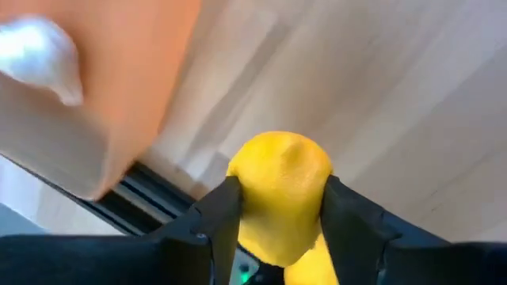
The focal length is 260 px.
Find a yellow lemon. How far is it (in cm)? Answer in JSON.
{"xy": [280, 165], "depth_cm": 9.2}
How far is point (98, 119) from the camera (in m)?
0.21
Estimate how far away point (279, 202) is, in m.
0.09
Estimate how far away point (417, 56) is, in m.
0.14
